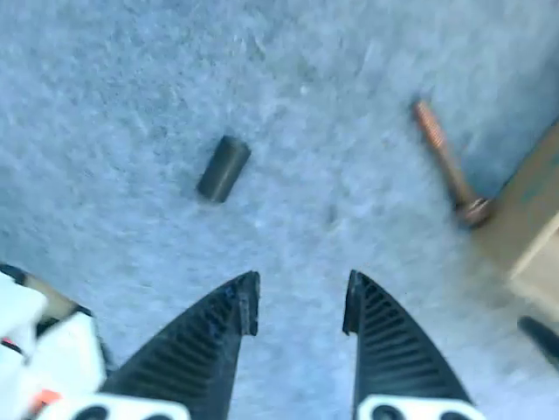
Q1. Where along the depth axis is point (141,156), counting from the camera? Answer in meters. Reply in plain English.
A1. From the lens, point (141,156) is about 0.224 m away.

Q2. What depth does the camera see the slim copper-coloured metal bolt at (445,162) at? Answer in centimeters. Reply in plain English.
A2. The slim copper-coloured metal bolt at (445,162) lies at roughly 21.3 cm from the camera.

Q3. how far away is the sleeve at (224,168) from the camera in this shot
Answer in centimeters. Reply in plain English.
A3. Looking through the camera, the sleeve at (224,168) is about 21.1 cm away.

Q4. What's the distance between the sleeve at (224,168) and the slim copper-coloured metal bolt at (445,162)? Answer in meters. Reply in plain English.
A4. The 3D distance between the sleeve at (224,168) and the slim copper-coloured metal bolt at (445,162) comes to 0.119 m.

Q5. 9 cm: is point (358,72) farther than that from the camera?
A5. Yes

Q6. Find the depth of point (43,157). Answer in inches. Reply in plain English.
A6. Along the camera's viewing axis, point (43,157) is 8.9 in out.

